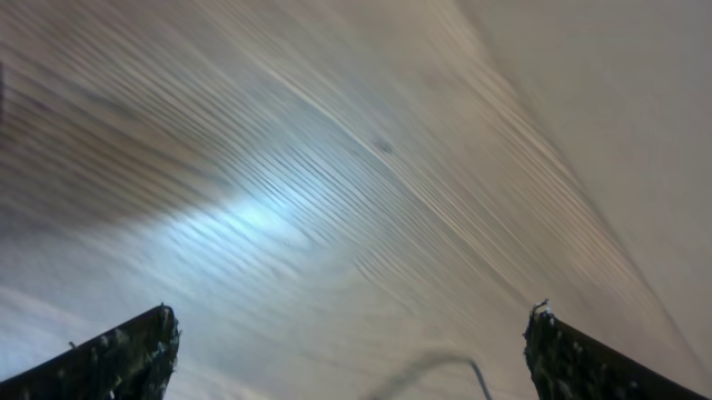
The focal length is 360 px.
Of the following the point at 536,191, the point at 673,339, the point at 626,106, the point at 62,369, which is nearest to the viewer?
the point at 62,369

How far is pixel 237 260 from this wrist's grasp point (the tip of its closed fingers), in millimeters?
196

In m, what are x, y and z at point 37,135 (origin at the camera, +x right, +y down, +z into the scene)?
(-0.186, -0.038, 0.207)

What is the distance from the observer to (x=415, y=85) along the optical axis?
323 millimetres

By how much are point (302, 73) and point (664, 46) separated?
27.0 centimetres

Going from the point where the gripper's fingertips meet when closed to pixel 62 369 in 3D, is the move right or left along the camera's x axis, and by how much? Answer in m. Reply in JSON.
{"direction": "left", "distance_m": 0.050}

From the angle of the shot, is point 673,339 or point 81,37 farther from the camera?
point 673,339

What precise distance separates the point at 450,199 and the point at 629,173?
0.215 m

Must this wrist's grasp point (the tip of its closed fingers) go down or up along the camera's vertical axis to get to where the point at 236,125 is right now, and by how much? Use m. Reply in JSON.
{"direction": "up", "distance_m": 0.088}

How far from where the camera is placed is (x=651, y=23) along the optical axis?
0.843 feet

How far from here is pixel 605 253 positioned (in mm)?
511

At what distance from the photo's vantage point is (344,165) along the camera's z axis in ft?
0.988

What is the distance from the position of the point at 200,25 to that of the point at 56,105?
99 mm

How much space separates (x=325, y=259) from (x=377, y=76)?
6.33 inches

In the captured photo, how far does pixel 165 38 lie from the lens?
0.755 feet

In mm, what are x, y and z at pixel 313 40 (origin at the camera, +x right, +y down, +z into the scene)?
(-34, -123, 275)

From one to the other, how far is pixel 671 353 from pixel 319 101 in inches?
31.68

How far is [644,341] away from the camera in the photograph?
0.607 m

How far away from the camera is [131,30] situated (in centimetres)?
22.2

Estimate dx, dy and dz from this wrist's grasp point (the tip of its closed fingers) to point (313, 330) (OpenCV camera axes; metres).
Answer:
(-0.037, 0.077, 0.212)

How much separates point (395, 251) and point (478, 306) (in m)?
0.137

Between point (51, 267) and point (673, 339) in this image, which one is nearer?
point (51, 267)

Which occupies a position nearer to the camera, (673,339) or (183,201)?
(183,201)

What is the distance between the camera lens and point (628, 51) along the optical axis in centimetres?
28.2

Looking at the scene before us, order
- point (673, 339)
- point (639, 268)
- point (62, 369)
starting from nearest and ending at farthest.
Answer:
point (62, 369) < point (639, 268) < point (673, 339)

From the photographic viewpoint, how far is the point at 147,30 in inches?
8.87

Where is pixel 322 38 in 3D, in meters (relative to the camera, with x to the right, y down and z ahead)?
(-0.027, -0.126, 0.278)
